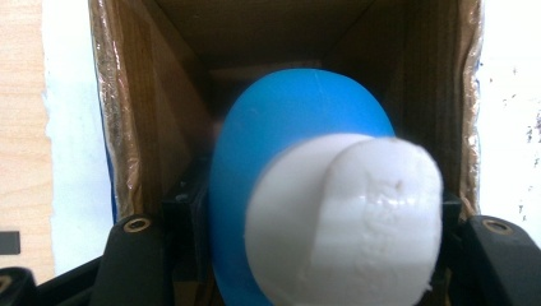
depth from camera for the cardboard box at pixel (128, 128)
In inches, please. 2.8 in, roughly.
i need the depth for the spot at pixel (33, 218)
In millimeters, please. It's about 246 mm away.
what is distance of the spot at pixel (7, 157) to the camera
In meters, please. About 0.242 m.
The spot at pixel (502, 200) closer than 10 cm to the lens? no
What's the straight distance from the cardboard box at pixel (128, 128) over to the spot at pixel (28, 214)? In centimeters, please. The distance is about 25.8 cm.
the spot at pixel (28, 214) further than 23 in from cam no
